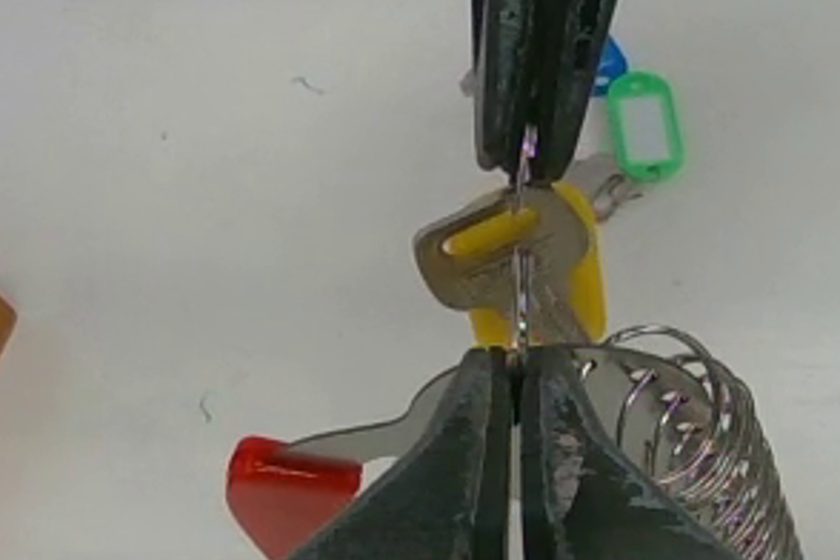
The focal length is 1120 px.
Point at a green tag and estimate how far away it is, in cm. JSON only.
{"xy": [641, 101], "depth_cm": 37.9}
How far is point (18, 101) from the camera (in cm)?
45.8
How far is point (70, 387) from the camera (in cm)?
36.4
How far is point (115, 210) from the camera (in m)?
0.407
